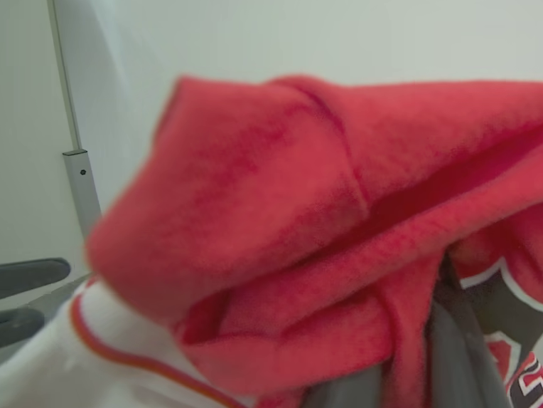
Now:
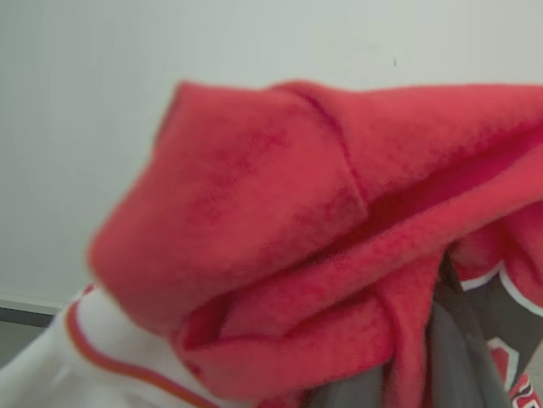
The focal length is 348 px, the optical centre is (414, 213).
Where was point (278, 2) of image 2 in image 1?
[491, 42]
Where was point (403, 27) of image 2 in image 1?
out of view
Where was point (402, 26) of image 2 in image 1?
out of view
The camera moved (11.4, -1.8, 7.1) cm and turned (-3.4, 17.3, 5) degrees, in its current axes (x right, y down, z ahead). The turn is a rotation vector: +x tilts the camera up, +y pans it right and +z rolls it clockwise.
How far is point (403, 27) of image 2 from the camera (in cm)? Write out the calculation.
Match in image 1: out of view, so can't triangulate
Depth ≈ 46.6 cm
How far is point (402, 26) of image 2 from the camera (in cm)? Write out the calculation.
Match in image 1: out of view, so can't triangulate
Depth ≈ 46.6 cm
